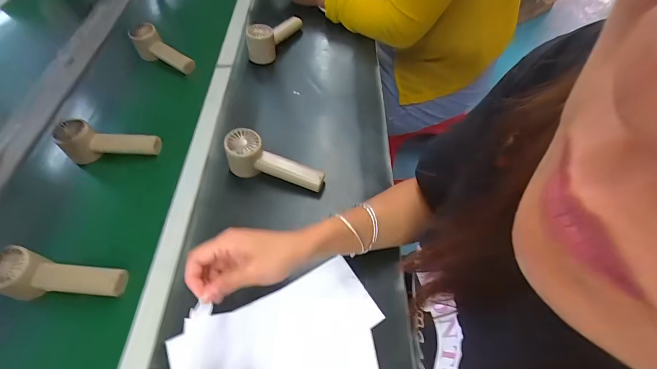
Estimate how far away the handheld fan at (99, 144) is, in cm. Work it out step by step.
Endpoints: (52, 131), (158, 154)
Actual size ≈ 18.5 cm
Apparent size = √((158 - 52)² + (154 - 131)²) = 108 px
Focal length ≈ 330 px
Distance from the camera = focal length × actual size / apparent size = 330 × 18.5 / 108 = 56.5 cm
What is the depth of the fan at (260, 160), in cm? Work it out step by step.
Endpoints: (225, 135), (318, 192)
Actual size ≈ 17.5 cm
Apparent size = √((318 - 225)² + (192 - 135)²) = 109 px
Distance from the camera = focal length × actual size / apparent size = 330 × 17.5 / 109 = 53.0 cm
